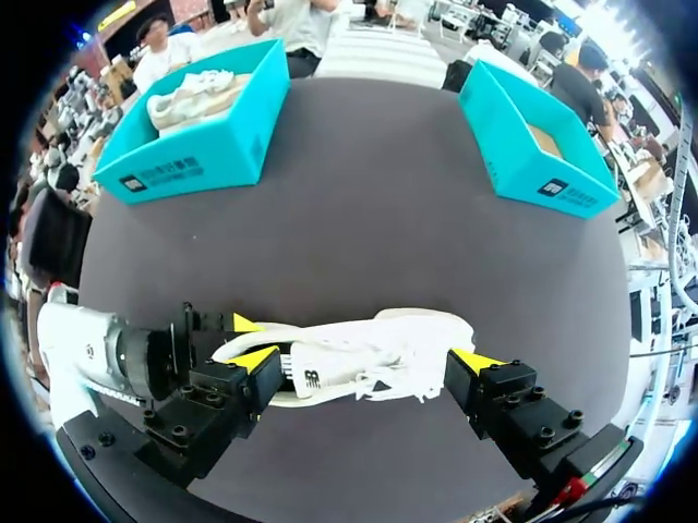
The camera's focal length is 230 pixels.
Q1. Which one is more distant from the lens: pixel <311, 289> or pixel <399, 194>?
A1. Pixel <399, 194>.

Q2. Distance of pixel <449, 107> from camera < 900 mm? True or false?
A2. True.

Q3. Estimate the camera's range to pixel <395, 461>. No need to be exact.
A3. 242 mm.

Q4. Tell me whether pixel <307, 347> is closer to the camera than pixel <365, 244>. True or false?
A4. True.

Q5. Distance of pixel <467, 221> from the lens? No need to be exact.
A5. 337 mm.

Q6. how far is pixel <467, 221> from pixel <449, 107> in real life
No need to be exact.
A6. 310 mm.

Q7. How far would I have to move to get from pixel <311, 289> to pixel <365, 244> in a straight line? No need to be exact.
A7. 95 mm.

